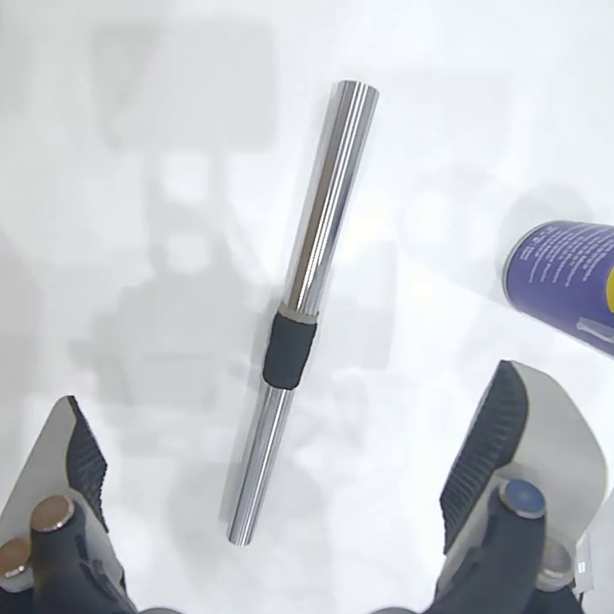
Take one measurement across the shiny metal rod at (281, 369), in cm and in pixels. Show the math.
Physical size ≈ 23.0 cm
Endpoints: (234, 544), (359, 82)
Size in the image = √((359 - 234)² + (544 - 82)²) = 479 px
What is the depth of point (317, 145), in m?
0.167
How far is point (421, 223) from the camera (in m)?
0.183
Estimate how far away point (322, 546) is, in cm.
25.4
